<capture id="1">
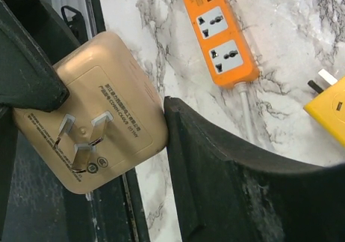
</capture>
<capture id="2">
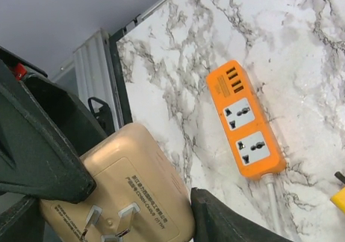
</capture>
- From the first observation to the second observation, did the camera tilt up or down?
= up
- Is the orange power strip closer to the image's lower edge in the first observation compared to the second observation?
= no
